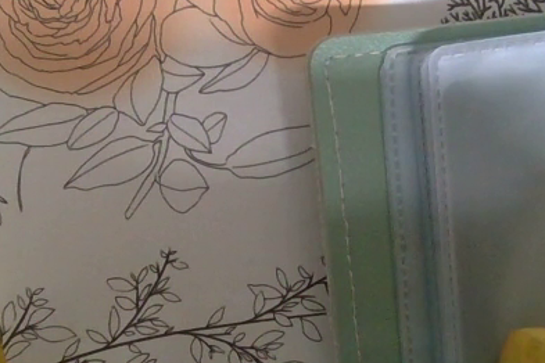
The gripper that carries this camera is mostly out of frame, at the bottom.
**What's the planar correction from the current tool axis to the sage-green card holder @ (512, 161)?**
Right 3.9cm, up 3.3cm

